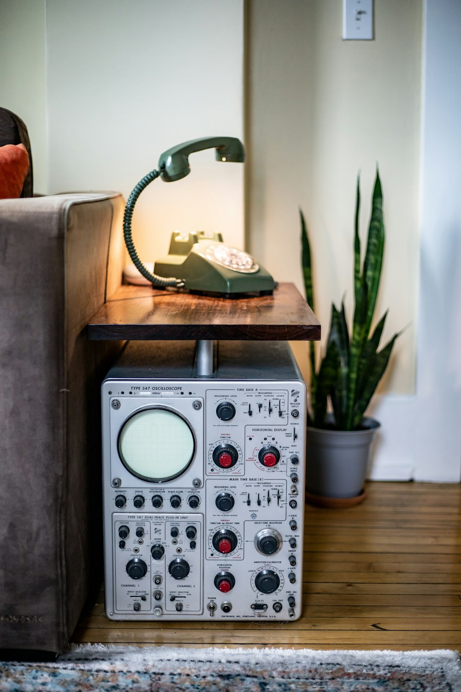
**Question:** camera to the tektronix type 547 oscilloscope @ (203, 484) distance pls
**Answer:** ~1.69 m.

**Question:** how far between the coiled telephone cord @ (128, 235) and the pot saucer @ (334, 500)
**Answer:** ~0.75 m.

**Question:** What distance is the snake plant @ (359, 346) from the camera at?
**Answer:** ~2.12 m.

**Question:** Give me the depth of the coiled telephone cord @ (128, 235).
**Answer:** ~1.84 m.

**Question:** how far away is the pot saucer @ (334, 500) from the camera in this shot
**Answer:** ~2.17 m.

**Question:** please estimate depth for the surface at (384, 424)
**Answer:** ~2.32 m.

